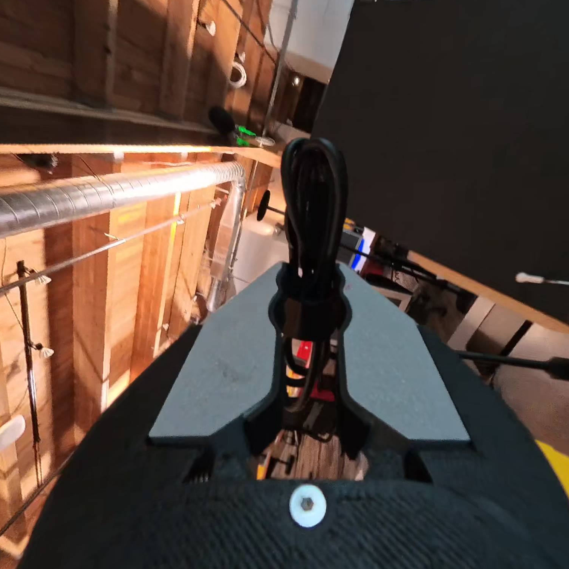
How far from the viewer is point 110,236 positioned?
325.3 centimetres

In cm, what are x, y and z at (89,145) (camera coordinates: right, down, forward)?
(-95.7, -69.1, 164.4)

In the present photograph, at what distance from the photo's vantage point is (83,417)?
4477 millimetres

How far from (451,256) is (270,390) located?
371mm

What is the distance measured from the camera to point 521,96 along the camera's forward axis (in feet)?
1.022

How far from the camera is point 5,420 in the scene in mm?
2793

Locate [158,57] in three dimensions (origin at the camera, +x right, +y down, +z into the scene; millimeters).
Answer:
(-1361, -2527, 3629)

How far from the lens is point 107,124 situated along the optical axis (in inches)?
91.75

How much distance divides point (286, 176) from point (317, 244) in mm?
28

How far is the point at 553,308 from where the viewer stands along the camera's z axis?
30.6cm

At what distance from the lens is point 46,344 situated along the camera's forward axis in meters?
3.509

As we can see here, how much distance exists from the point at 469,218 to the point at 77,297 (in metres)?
4.125

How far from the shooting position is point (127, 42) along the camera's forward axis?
10.267ft

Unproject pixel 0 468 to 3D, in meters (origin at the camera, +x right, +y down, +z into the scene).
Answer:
(-2.535, 1.671, 2.959)

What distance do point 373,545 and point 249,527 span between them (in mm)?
19

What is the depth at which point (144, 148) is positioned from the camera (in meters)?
2.103

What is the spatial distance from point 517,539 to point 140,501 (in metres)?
0.063

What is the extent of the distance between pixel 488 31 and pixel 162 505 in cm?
49.3
